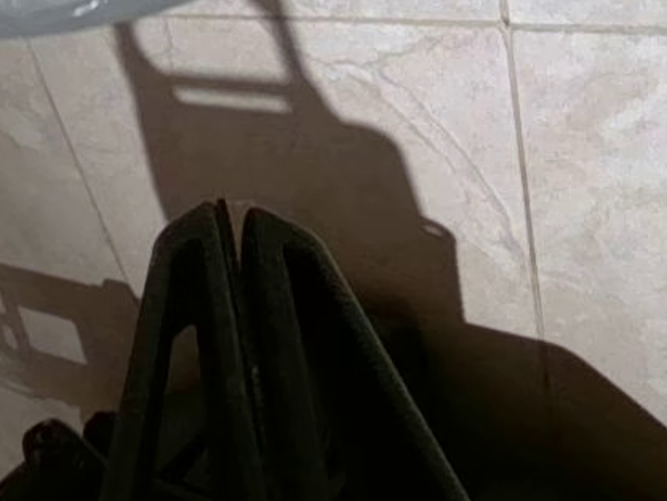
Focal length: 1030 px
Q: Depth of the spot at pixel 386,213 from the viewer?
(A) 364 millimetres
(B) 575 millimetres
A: (B)
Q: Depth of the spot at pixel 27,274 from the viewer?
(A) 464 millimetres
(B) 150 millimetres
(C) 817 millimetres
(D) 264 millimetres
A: (C)
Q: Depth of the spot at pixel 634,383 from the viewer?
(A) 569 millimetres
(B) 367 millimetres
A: (A)
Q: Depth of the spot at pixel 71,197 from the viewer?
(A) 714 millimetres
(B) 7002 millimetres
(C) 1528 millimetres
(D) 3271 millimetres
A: (A)
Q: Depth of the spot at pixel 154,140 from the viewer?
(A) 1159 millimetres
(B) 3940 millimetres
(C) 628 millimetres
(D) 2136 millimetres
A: (C)
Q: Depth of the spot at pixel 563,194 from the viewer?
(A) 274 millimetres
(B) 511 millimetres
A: (B)
